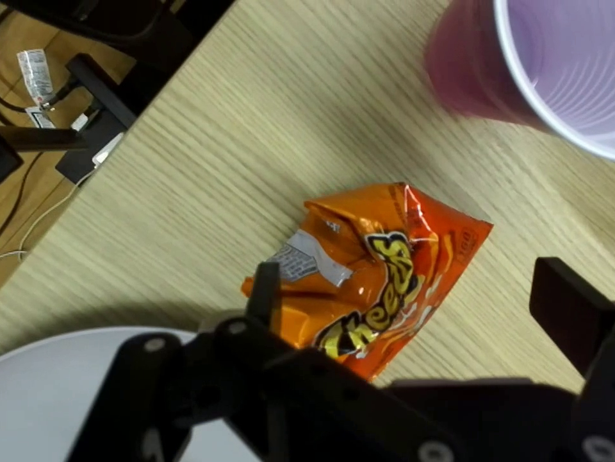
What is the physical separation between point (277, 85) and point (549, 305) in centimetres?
15.7

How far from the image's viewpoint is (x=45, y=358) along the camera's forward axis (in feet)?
0.798

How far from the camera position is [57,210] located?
0.946 metres

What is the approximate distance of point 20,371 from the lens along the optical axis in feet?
0.800

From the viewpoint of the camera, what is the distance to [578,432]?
2.83 inches

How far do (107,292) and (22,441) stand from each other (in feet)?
0.308

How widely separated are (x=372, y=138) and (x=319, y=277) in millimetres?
79

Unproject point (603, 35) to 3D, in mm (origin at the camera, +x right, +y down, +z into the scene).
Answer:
(118, -78, 185)

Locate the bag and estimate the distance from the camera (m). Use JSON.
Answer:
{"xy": [365, 269], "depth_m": 0.204}

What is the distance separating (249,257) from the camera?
245 millimetres

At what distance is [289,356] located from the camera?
96 millimetres

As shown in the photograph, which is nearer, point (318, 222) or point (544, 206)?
point (318, 222)

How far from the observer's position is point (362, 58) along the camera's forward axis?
0.763ft

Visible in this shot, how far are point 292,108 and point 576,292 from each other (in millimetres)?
154

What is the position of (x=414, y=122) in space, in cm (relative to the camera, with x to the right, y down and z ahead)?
(5.5, -5.5, 23.9)

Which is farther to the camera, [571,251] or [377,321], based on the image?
[571,251]

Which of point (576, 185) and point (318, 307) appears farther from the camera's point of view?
point (576, 185)

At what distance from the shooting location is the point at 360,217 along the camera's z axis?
0.662ft
